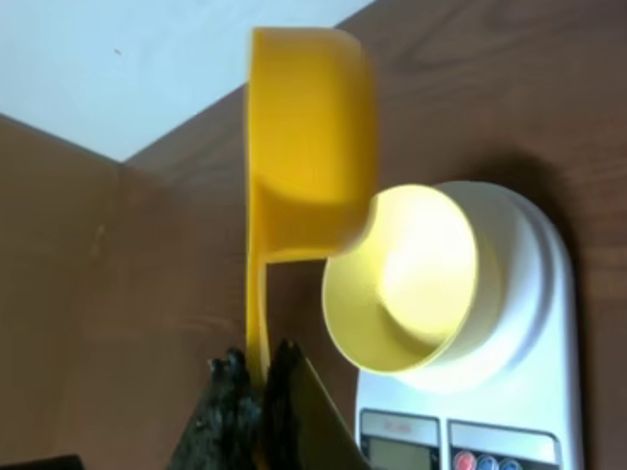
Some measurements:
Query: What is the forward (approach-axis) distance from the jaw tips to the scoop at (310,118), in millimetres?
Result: 31
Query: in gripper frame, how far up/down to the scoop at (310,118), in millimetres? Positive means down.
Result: -41
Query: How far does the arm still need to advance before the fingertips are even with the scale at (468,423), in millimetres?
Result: 177
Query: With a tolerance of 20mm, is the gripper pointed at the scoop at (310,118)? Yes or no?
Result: no
